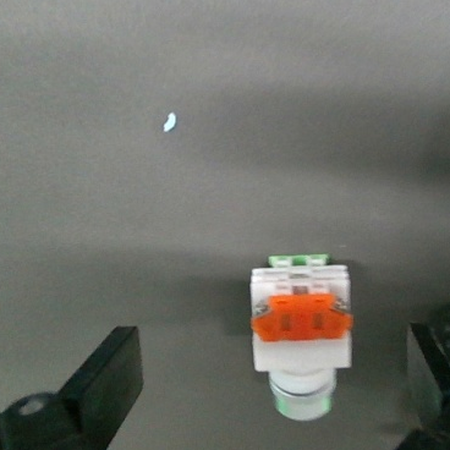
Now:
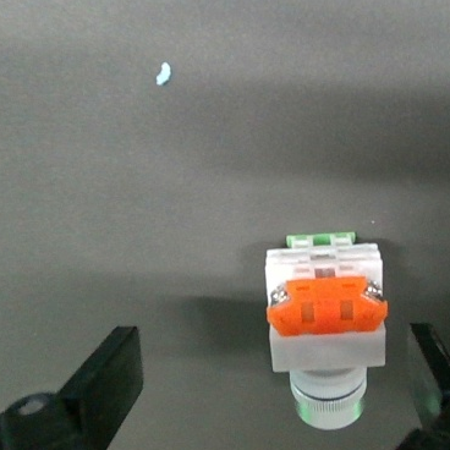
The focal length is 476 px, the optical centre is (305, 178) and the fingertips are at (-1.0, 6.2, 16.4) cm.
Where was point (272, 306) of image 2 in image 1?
[255, 316]
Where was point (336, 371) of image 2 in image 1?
[309, 371]
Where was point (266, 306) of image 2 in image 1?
[250, 315]
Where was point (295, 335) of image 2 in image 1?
[274, 341]
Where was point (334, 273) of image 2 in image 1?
[308, 290]
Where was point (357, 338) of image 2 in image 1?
[326, 344]
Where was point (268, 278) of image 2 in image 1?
[253, 293]
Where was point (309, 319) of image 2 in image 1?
[287, 328]
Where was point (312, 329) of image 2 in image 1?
[289, 336]
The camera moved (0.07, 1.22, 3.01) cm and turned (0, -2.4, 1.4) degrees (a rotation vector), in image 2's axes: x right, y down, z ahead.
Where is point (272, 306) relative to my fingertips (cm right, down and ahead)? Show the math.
In image 1: (255, 316)
Lens distortion: small, but the shift is too small to rely on once the turn is undone
Depth by eye ≈ 14.8 cm
Right of the camera = (x − centre x) × depth ÷ focal length = (272 − 305) × 14.8 ÷ 476 = -1.0 cm
Down from the camera = (y − centre y) × depth ÷ focal length = (306 − 178) × 14.8 ÷ 476 = 4.0 cm
Offset = (right, down, depth) − fingertips = (-1.0, 4.0, 14.8) − (-1.0, 6.2, 16.4) = (0.0, -2.2, -1.6) cm
If I closed now, would that point be between the fingertips? no
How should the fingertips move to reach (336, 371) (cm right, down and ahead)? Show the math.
In image 1: (309, 371)
Lens distortion: small
Without the rotation = (309, 371) rotated by (0, 2.4, -1.4) degrees = (334, 371)
Shift in x = 334 − 336 = -2 px, too small to triangulate
Depth by eye ≈ 15.5 cm
Right of the camera = (x − centre x) × depth ÷ focal length = (336 − 305) × 15.5 ÷ 476 = 1.0 cm
Down from the camera = (y − centre y) × depth ÷ focal length = (371 − 178) × 15.5 ÷ 476 = 6.3 cm
Offset = (right, down, depth) − fingertips = (1.0, 6.3, 15.5) − (-1.0, 6.2, 16.4) = (2.0, 0.1, -0.9) cm
If I closed now, would that point be between the fingertips? maybe
